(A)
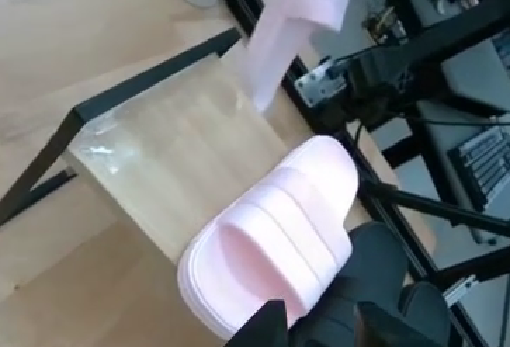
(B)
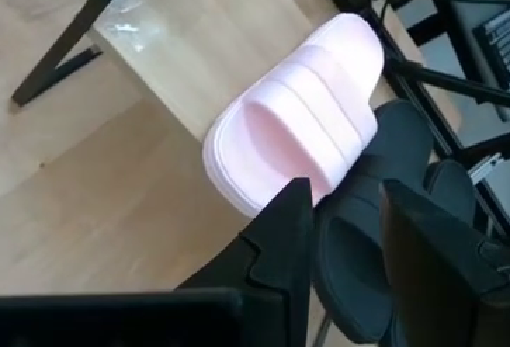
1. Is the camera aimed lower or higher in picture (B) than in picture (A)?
lower
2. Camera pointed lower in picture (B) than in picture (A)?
yes
